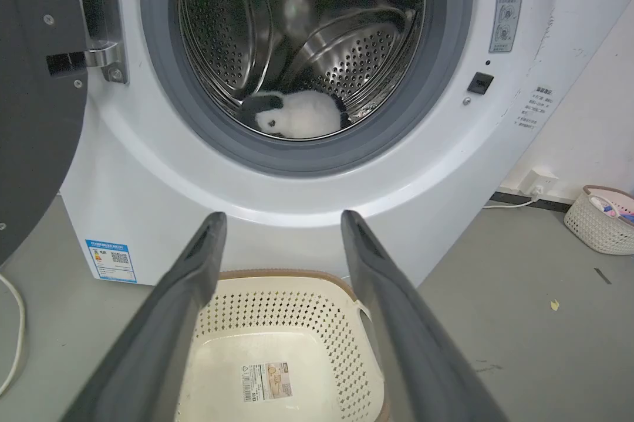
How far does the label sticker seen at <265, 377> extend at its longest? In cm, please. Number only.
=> 7.9
